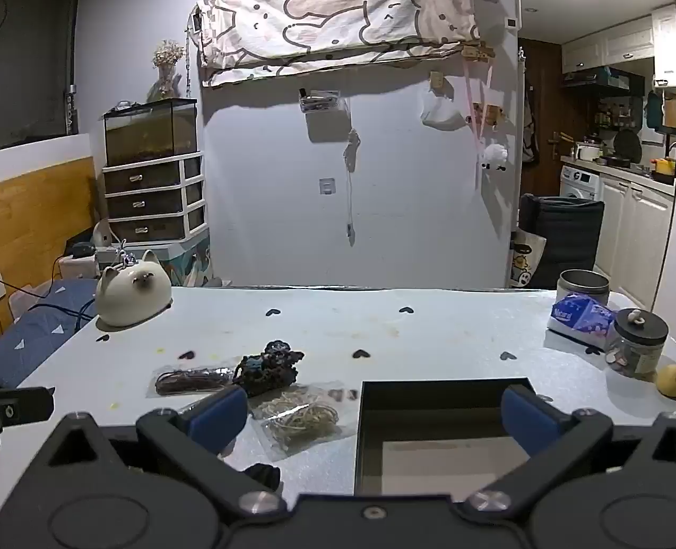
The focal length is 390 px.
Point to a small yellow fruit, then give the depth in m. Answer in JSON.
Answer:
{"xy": [673, 380], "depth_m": 0.409}

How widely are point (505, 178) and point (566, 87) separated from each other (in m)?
2.404

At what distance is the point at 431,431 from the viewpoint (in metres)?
0.432

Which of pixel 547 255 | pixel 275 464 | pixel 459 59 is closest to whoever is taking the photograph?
pixel 275 464

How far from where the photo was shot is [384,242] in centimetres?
143.1

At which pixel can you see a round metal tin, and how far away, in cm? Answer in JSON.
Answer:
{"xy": [582, 287], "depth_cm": 65.5}

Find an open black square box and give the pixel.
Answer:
(370, 433)

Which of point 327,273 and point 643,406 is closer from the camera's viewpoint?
point 643,406

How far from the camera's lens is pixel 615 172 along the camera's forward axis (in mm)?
2098

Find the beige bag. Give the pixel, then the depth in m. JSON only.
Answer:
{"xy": [306, 419], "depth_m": 0.448}

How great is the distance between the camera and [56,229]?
48.77 inches

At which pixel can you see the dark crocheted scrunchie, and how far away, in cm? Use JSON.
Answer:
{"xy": [271, 366], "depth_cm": 50.2}

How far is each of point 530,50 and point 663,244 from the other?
2193 millimetres

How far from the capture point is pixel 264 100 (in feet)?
4.229

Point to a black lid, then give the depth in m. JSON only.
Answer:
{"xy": [641, 328], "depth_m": 0.471}

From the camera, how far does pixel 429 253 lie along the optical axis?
1419 millimetres

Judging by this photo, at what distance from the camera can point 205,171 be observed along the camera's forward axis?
55.74 inches

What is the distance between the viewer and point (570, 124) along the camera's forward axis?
2923mm

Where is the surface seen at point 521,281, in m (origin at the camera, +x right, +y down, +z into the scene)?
(0.728, 0.025, 1.454)

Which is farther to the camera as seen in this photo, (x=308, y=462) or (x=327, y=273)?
(x=327, y=273)

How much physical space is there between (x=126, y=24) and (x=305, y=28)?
803 millimetres

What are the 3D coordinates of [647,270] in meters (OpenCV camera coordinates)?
(1.793, -0.046, 1.789)

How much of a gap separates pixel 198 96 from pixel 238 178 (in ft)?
1.181
